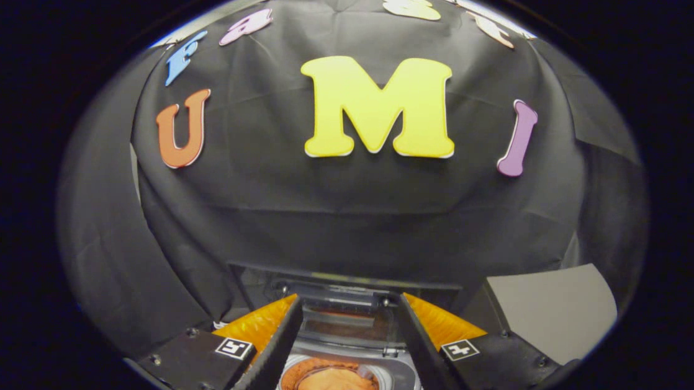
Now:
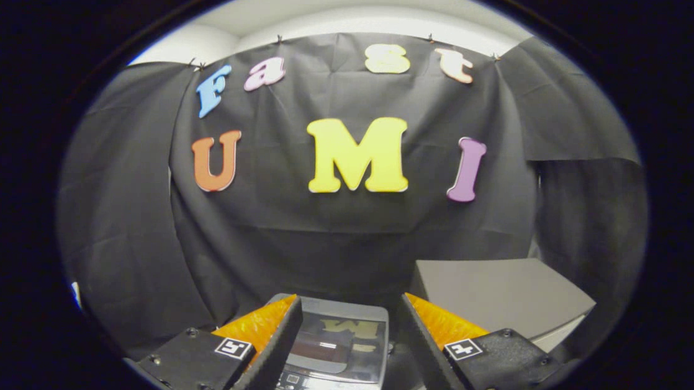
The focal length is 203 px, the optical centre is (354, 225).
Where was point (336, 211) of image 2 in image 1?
[346, 183]
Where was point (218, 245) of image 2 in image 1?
[197, 234]
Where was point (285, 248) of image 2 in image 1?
[278, 235]
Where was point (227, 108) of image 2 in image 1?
[196, 68]
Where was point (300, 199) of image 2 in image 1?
[292, 167]
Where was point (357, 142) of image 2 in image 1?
[379, 85]
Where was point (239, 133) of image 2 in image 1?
[208, 91]
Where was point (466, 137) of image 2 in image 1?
[520, 100]
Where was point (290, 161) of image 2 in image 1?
[277, 116]
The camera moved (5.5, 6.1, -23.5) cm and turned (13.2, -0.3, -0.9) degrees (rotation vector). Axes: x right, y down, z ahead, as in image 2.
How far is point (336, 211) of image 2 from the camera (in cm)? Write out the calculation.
Same point in image 1: (346, 183)
Lens distortion: too large to triangulate
Depth by eye ≈ 75.6 cm
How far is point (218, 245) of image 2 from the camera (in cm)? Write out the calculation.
Same point in image 1: (197, 234)
Lens distortion: too large to triangulate
Depth by eye ≈ 84.5 cm
